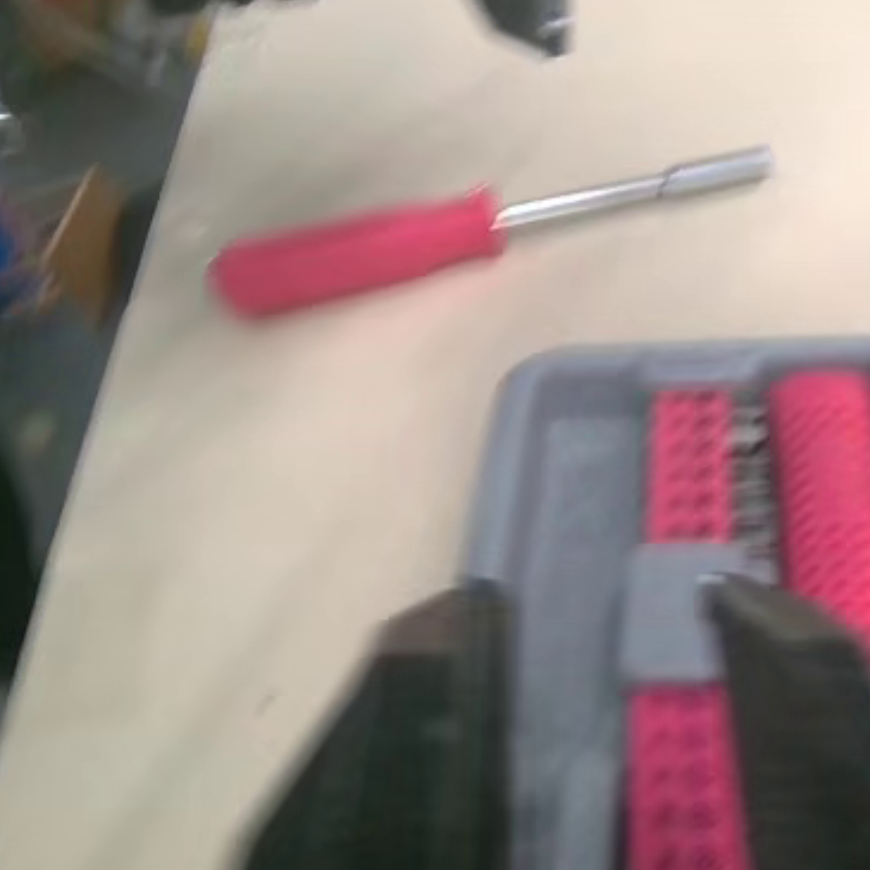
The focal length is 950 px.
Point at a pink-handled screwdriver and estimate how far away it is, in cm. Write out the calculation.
Location: (284, 272)
Endpoints: (216, 287), (770, 164)
Size in pixels = sqrt((770 - 216)**2 + (287 - 164)**2) = 567 px
True size ~ 16.3 cm
Depth = focal length * true size / size in pixels = 950 * 16.3 / 567 = 27.3 cm
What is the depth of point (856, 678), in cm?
7.4
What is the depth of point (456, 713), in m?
0.07
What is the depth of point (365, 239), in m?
0.26
